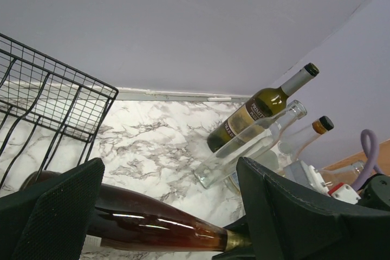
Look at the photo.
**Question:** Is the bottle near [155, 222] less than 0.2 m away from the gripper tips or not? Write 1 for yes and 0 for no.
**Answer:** 1

